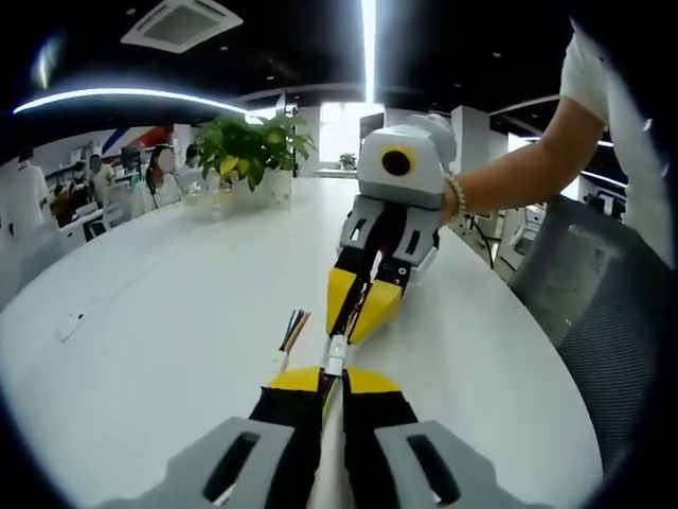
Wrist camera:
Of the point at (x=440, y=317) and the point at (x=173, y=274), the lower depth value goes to the point at (x=440, y=317).
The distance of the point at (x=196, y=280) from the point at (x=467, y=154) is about 529cm.
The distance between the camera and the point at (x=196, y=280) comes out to 26cm.
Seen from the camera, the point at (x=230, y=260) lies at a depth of 32cm.
